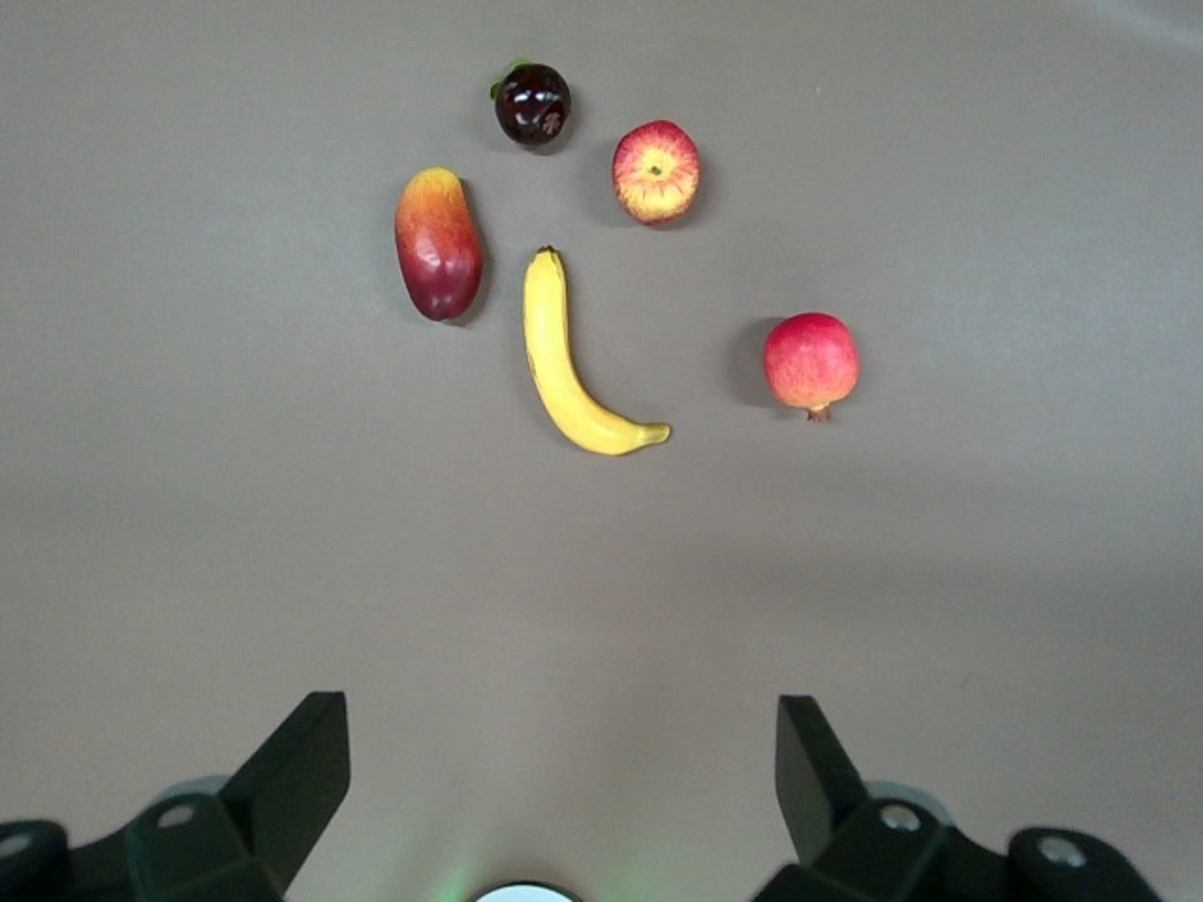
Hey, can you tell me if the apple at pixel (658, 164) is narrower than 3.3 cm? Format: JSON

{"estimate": false}

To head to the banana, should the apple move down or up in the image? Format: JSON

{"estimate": "down"}

